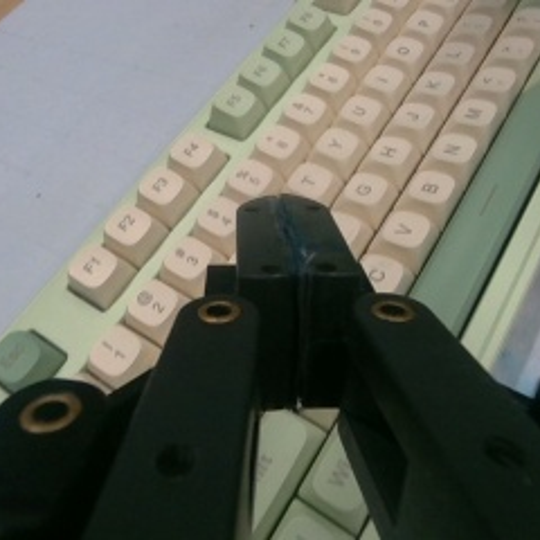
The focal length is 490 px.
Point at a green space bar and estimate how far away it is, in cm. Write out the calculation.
Location: (453, 280)
Opposite edges: (469, 189), (519, 214)
Span in the image = √((519 − 469)² + (214 − 189)²) = 56 px
Physical span ≈ 1.7 cm
Depth = focal length × physical span ÷ span in the image = 490 × 1.7 ÷ 56 = 14.9 cm
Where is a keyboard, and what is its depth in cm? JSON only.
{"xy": [412, 111], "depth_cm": 18.1}
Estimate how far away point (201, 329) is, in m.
0.07
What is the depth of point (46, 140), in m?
0.27
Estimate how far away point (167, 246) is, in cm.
17.4
